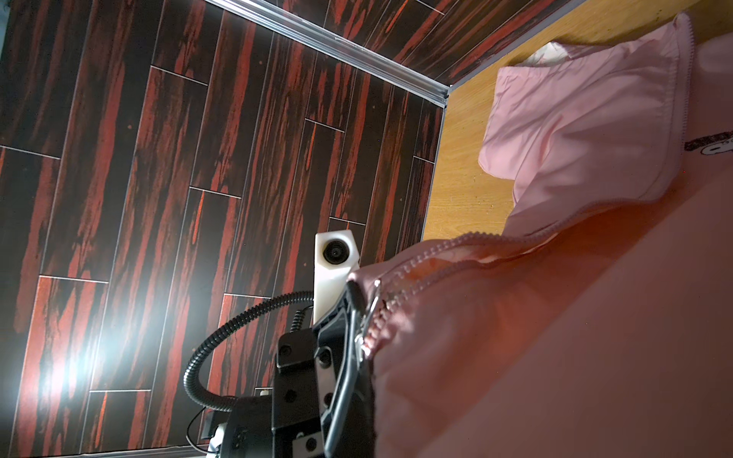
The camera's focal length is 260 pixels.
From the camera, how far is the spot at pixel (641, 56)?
Approximately 0.292m
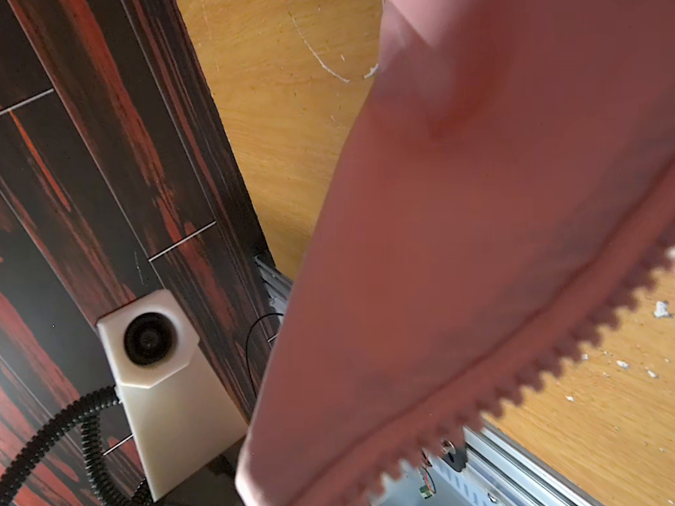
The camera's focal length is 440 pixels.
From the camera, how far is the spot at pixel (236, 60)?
Approximately 0.420m
